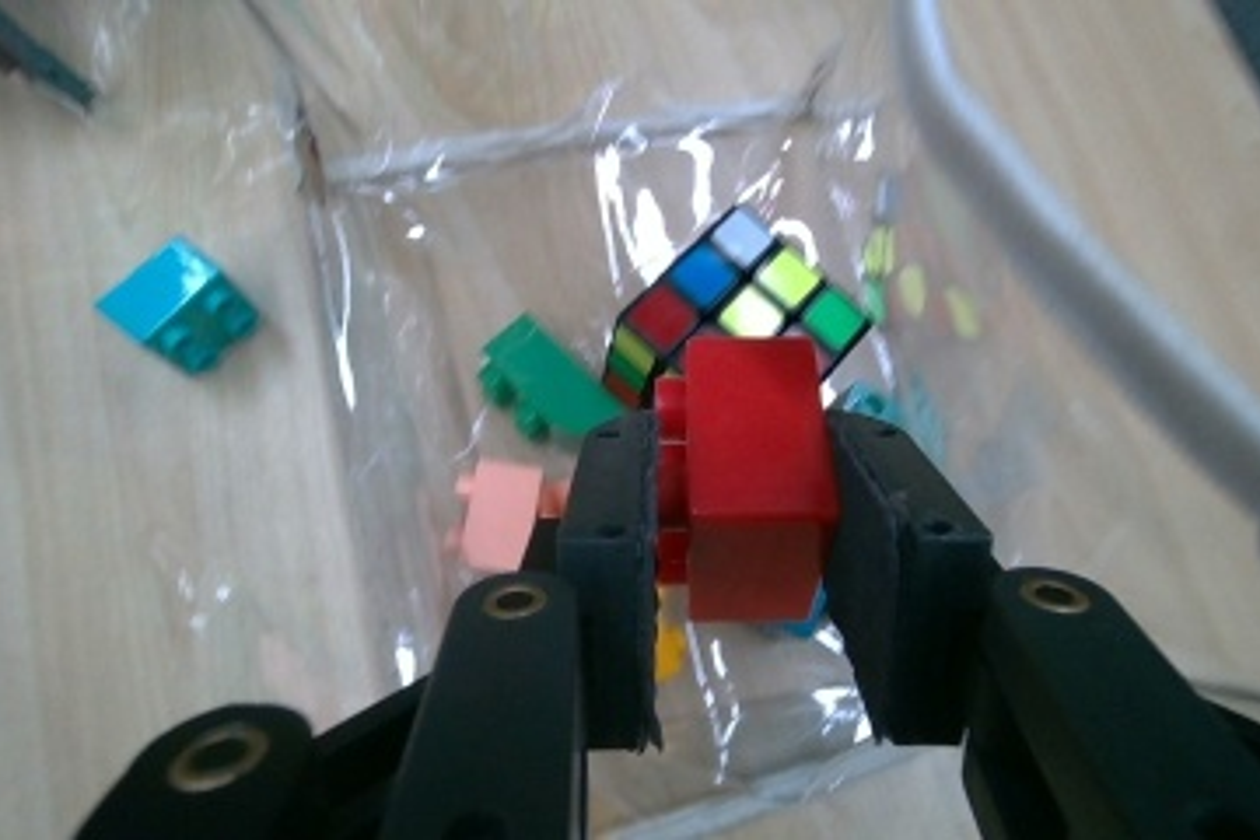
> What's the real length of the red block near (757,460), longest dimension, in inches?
I make the red block near (757,460) about 1.6 inches.
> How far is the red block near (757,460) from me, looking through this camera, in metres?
It's about 0.097 metres away.
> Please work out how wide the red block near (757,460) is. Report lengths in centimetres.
Just about 1.7 centimetres.
